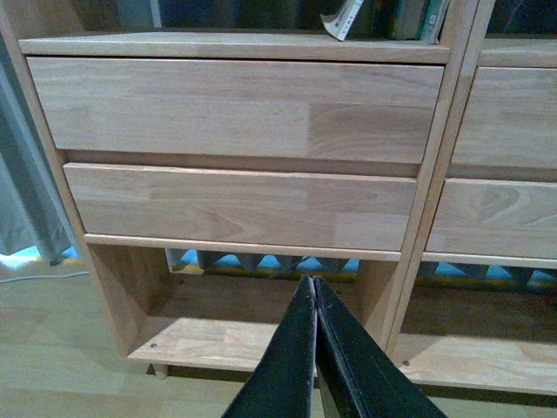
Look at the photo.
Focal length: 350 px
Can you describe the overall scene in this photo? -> A light wooden cabinet unit with wide, plain panels and open lower shelves stands on a pale floor. A blue-grey curtain hangs on the left, and a few items sit on the upper shelf. A dark, pointed gripper reaches in from the bottom of the view.
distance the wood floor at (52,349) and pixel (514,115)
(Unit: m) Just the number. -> 1.154
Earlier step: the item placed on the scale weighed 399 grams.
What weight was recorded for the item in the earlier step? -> 399 grams
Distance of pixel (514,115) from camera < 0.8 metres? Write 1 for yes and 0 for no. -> 1
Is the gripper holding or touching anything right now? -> No, the gripper doesn't appear to be holding or touching anything.
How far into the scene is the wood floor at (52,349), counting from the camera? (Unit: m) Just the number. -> 0.936
